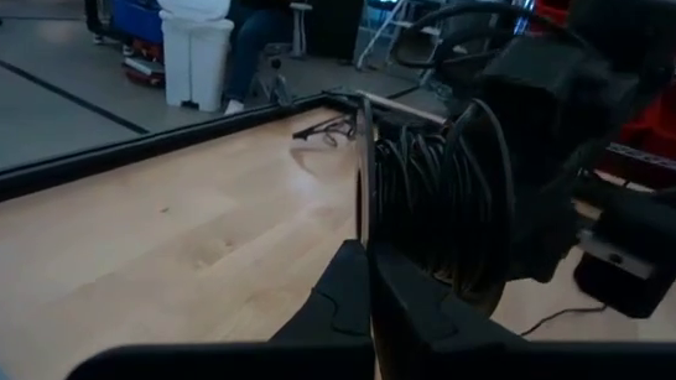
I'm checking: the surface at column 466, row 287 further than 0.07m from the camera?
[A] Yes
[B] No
A
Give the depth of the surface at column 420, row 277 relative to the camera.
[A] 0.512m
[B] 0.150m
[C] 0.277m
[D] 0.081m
D
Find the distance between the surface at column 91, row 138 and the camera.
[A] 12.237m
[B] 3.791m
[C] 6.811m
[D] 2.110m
D
